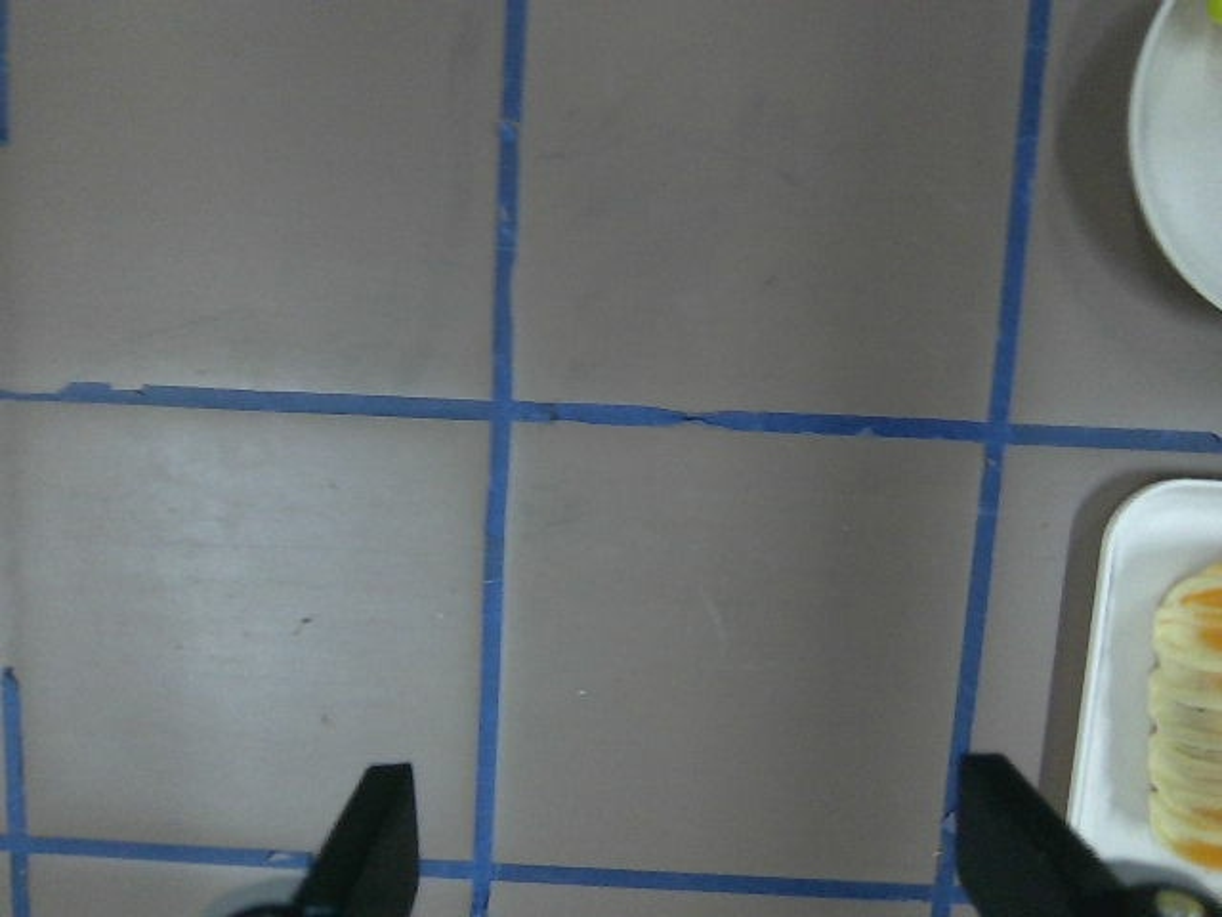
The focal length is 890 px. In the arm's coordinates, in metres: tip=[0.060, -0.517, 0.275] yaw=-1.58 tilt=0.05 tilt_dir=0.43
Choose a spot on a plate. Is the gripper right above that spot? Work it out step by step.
Plate: at (1177, 81)
Going straight down, the gripper lands at: (652, 536)
Offset right in the image ≈ 0.240 m
Offset up in the image ≈ 0.206 m
Image right, in the arm's axes = (cos(yaw), sin(yaw)) = (cos(-1.58), sin(-1.58)) = (-0.009, -1.000)
Image up, in the arm's axes = (-sin(yaw), cos(yaw)) = (1.000, -0.009)
Move = offset right × image right + offset up × image up = 0.240 × (-0.009, -1.000) + 0.206 × (1.000, -0.009) = (0.204, -0.242) m
Target = tip + move = (0.060, -0.517) + (0.204, -0.242) = (0.264, -0.759) m
Distance to move = √(0.204² + (-0.242)²) = 0.317 m
Lined up (within 0.02 m)? 0.317 ≥ 0.02, so no
